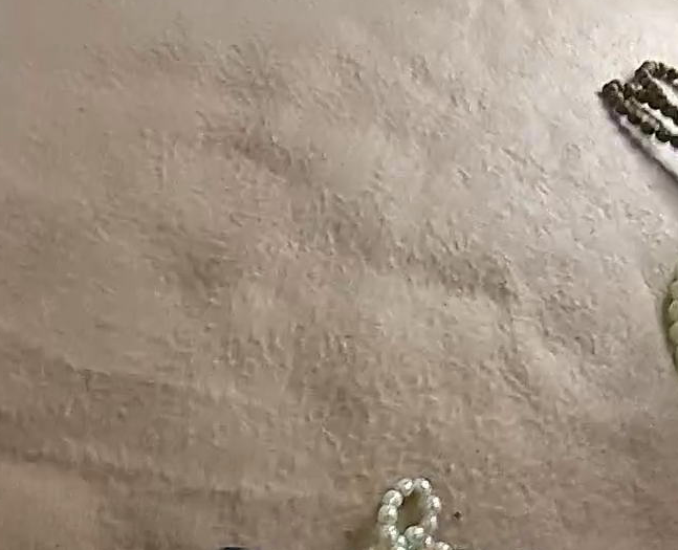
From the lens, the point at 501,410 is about 0.155 meters away.
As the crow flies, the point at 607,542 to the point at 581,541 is 0.008 meters.
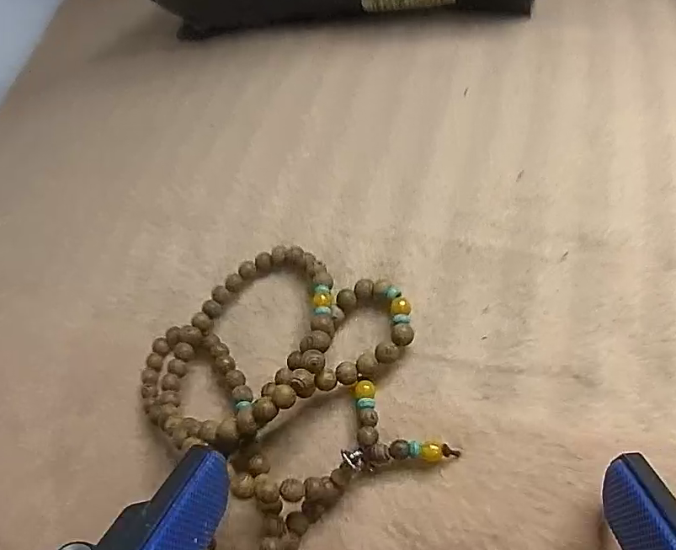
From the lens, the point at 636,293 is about 0.133 meters away.
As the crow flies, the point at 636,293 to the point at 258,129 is 0.173 meters.
